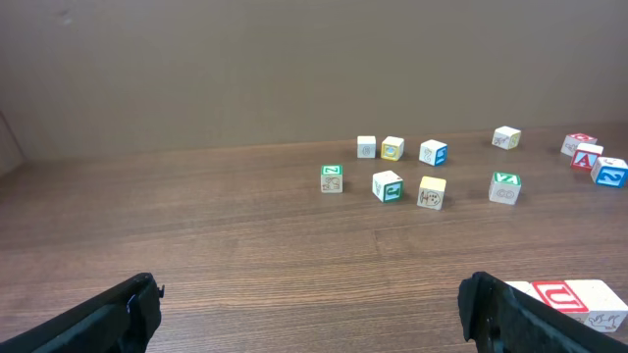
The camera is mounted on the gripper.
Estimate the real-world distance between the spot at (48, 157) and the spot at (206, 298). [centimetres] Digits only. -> 55.1
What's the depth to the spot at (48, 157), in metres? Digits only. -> 0.623
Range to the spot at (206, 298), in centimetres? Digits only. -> 30.7
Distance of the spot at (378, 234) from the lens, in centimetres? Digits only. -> 37.7
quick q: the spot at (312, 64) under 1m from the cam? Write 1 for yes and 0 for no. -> 1
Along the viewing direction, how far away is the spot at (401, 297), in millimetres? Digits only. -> 297
